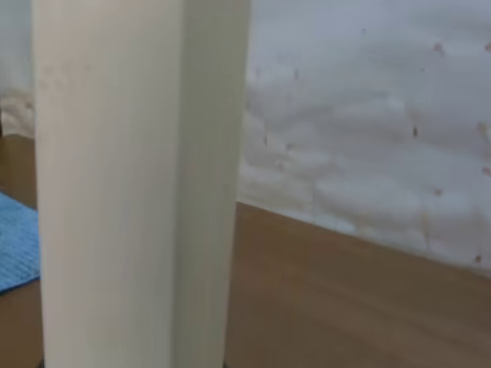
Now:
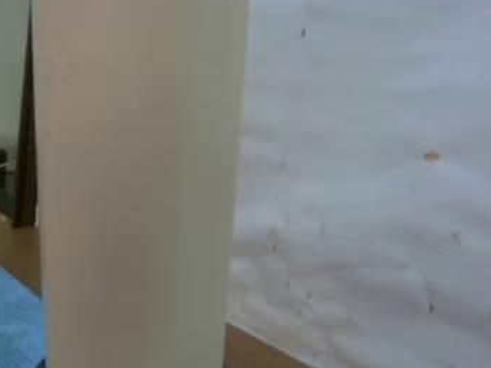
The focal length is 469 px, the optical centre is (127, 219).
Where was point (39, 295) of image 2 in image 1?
[12, 197]
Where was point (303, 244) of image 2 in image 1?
[277, 94]
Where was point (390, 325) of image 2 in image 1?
[374, 161]
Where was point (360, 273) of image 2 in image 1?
[339, 111]
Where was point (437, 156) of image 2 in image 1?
out of view
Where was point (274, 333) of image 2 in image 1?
[258, 194]
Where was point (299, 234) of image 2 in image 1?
[272, 84]
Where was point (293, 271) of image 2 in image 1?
[270, 125]
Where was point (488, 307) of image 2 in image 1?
[475, 118]
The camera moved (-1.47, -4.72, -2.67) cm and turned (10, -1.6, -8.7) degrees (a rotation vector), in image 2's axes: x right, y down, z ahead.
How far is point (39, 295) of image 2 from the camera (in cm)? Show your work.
In image 1: (12, 197)
Lens distortion: small
With the camera's turn undone = (12, 197) rotated by (-10, 1.6, 8.7) degrees = (24, 263)
Shift in y = 263 - 295 = -32 px
Pixels from centre = 263 - 219 = 44 px
Depth = (focal length · move down - pixels from centre · move ahead) / shift = (469 · (-4.72) - 44 · (-2.67)) / (-32) = (-2213.68 - (-117.48)) / (-32) = -2096.2 / (-32) = 65.5 cm
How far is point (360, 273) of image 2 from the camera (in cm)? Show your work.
In image 1: (339, 111)
Lens distortion: small
With the camera's turn undone = (339, 111) rotated by (-10, 1.6, 8.7) degrees = (359, 227)
Shift in y = 227 - 273 = -46 px
Pixels from centre = 227 - 219 = 8 px
Depth = (focal length · move down - pixels from centre · move ahead) / shift = (469 · (-4.72) - 8 · (-2.67)) / (-46) = (-2213.68 - (-21.36)) / (-46) = -2192.32 / (-46) = 47.7 cm
